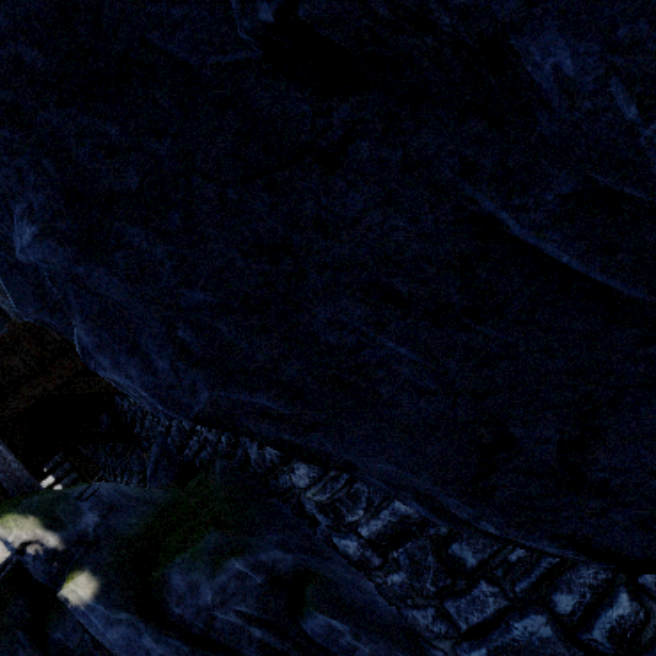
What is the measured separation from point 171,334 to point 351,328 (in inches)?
29.2

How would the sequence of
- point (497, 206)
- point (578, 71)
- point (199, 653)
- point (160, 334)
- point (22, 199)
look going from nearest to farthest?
point (578, 71), point (497, 206), point (22, 199), point (160, 334), point (199, 653)

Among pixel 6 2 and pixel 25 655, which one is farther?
pixel 25 655

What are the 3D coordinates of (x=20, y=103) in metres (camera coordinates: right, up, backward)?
(-0.97, 0.71, -1.71)

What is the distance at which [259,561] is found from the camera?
485 cm

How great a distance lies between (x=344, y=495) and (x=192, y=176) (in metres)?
2.90

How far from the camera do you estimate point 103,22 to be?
1520mm

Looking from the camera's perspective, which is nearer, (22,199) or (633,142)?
(633,142)

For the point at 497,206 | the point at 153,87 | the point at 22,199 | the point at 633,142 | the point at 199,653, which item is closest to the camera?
the point at 633,142

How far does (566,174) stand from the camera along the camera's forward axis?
50.9 inches

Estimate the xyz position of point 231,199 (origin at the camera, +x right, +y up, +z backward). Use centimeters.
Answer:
(-29, 38, -168)

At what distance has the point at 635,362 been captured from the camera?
1710 mm

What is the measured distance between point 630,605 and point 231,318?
2.91 m

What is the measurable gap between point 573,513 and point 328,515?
2297 millimetres

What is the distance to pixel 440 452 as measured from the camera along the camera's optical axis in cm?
224

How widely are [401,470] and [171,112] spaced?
1.63m

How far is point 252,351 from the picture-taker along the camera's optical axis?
6.73 ft

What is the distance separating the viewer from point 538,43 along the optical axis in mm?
1025

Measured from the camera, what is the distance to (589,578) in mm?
3397

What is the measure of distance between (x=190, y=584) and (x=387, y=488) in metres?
2.71

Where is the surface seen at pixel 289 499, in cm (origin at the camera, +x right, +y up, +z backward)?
(-42, -177, -587)

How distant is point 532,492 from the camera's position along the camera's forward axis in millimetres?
2305

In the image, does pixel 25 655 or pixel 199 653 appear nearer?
pixel 199 653
